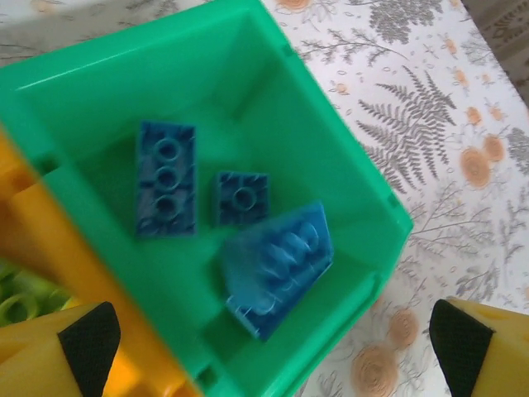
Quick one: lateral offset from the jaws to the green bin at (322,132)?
About 2.5 centimetres right, I think.

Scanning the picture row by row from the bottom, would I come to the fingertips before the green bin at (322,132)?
Yes.

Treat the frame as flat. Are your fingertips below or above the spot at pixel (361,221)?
The fingertips appear below the spot at pixel (361,221) in the frame.

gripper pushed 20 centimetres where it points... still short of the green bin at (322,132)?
No

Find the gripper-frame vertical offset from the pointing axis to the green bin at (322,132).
It's 3.1 centimetres up.

